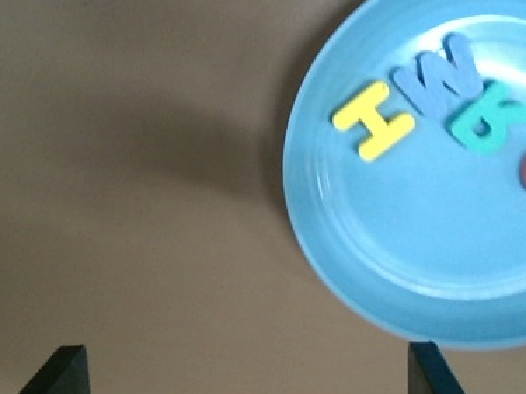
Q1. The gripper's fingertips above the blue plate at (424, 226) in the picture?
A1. no

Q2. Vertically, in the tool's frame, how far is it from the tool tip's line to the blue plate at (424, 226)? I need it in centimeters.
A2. 0.7 centimetres up

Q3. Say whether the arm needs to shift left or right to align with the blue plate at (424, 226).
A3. right

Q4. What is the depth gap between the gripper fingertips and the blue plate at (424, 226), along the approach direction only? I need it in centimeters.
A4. 12.2 centimetres

